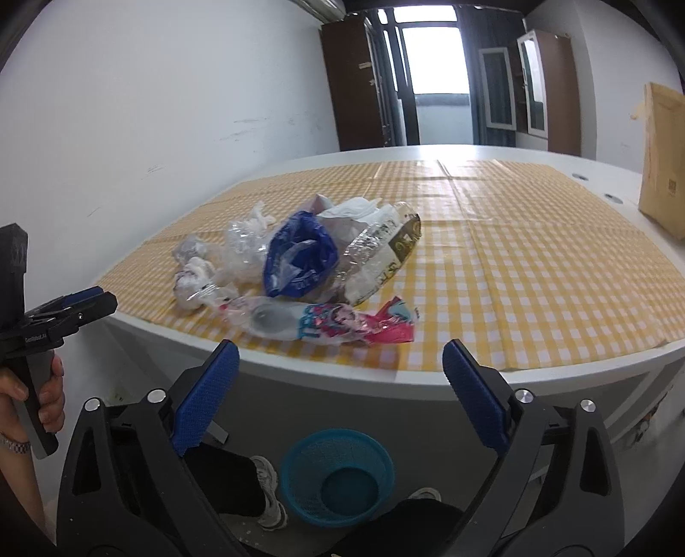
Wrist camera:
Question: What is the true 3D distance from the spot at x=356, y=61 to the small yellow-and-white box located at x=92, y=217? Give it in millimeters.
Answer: can't see any small yellow-and-white box

Question: Check which of the spot at x=406, y=119 and the pink wrapper is farther from the camera.
Answer: spot at x=406, y=119

Question: Point to a blue bag.
Answer: x=300, y=256

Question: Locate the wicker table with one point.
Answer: can't see any wicker table

Question: Give the pixel coordinates of the foil-lined packet.
Answer: x=386, y=252

Question: Depth reading at the table located at x=428, y=386? Give it in millimeters.
Answer: 166

